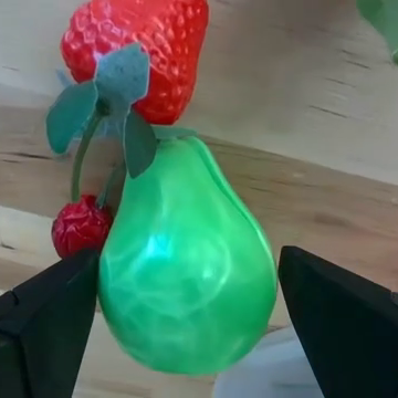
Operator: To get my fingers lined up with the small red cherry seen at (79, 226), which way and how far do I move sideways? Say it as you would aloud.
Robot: four centimetres left
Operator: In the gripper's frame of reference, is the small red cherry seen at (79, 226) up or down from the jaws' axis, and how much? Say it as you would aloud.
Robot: one centimetre up
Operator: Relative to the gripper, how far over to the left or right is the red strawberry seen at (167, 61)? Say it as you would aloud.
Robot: one centimetre left
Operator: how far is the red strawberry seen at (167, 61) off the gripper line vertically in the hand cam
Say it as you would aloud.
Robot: six centimetres up
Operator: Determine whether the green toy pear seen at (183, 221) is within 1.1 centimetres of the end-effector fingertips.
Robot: no
